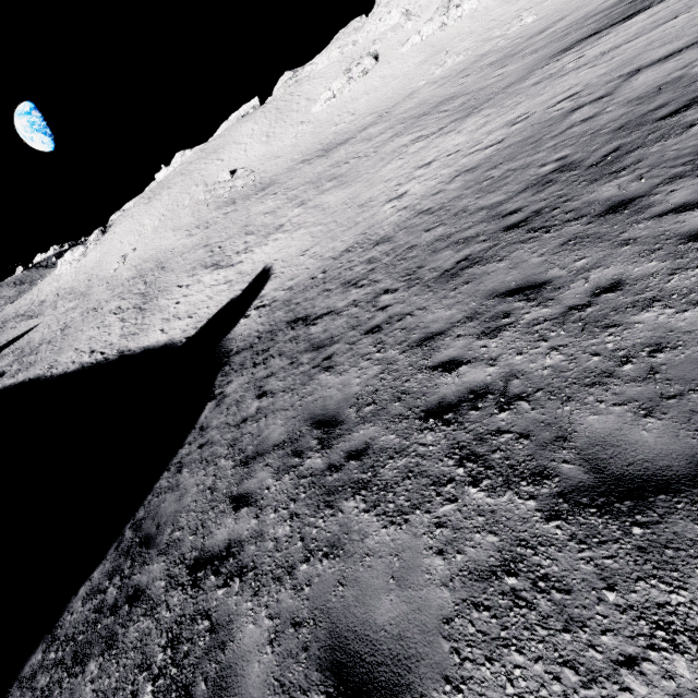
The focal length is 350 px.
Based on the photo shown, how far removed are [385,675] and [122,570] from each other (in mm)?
5888

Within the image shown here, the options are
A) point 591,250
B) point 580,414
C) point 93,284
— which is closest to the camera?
point 580,414

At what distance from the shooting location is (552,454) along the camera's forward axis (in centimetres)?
337

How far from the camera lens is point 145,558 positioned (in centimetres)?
620

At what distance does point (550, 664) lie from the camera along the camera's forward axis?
7.27 ft

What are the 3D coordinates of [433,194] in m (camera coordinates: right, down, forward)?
(3.88, -7.09, 16.03)

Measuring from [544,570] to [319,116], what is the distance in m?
66.5

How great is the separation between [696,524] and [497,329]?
352cm

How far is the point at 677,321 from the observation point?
12.3ft

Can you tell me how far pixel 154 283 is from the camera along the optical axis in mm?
39000

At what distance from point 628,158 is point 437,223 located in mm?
5786

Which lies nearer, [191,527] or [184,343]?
[191,527]

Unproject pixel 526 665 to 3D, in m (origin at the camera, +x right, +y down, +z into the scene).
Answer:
(1.15, 2.06, 2.27)

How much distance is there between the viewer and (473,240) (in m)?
9.19

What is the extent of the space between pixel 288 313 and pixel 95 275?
2293 inches

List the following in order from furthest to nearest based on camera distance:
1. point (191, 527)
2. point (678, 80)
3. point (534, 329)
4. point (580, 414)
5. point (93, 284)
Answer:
point (93, 284), point (678, 80), point (191, 527), point (534, 329), point (580, 414)

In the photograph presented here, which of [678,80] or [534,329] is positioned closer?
[534,329]

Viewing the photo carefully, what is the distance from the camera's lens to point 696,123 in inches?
273

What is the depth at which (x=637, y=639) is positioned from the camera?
210 cm

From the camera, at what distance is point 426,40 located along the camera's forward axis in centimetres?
5009

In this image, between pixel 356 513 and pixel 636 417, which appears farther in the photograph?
pixel 356 513

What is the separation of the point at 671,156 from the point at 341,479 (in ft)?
27.5

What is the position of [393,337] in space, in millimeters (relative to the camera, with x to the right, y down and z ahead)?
(961, -249, 7590)
